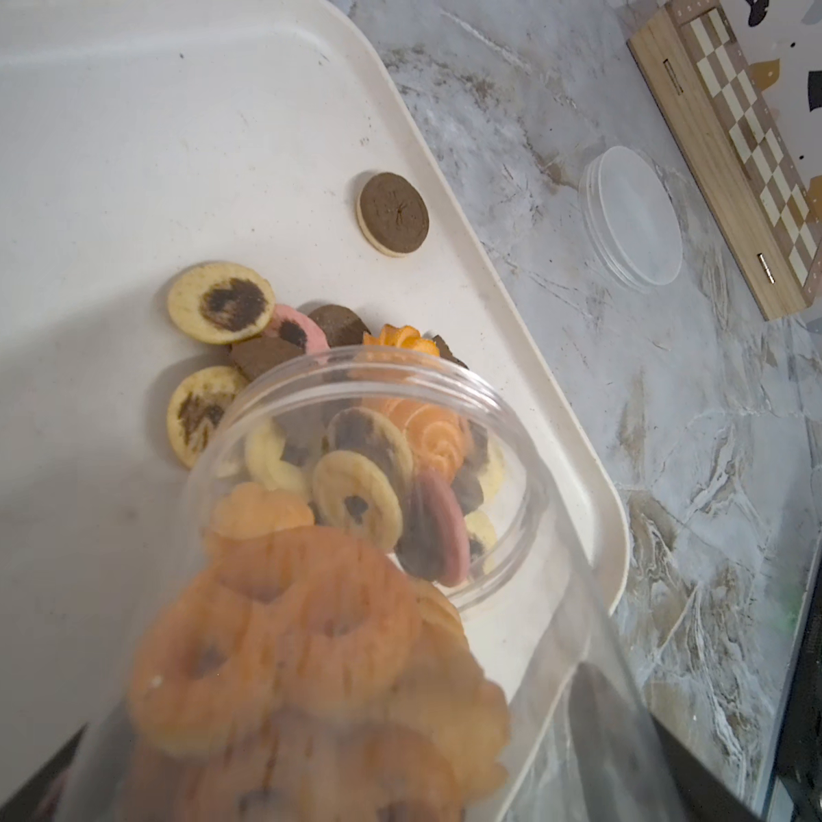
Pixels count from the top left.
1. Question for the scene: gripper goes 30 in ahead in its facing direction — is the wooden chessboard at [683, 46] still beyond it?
no
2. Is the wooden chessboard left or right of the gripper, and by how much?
8.6 in right
